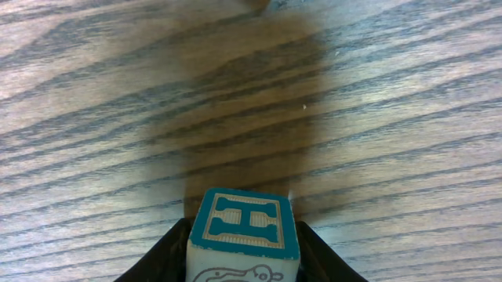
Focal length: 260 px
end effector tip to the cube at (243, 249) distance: 1.2 in
